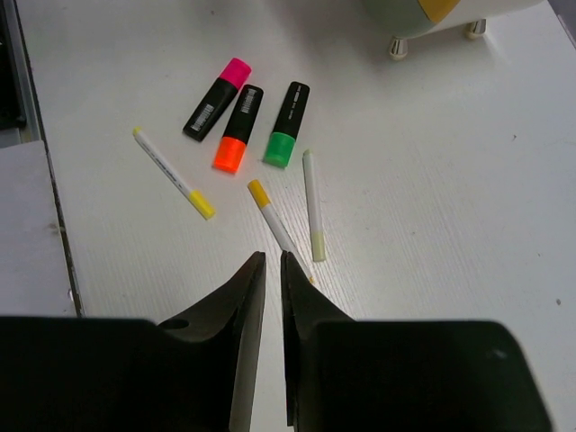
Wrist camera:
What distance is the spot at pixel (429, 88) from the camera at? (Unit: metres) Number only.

0.446

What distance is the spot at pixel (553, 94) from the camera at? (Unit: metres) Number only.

0.477

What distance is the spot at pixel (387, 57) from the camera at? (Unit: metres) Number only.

0.448

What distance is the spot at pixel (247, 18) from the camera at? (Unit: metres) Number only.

0.430

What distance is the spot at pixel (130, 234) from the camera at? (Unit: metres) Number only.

0.344

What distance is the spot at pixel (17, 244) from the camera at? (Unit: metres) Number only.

0.322

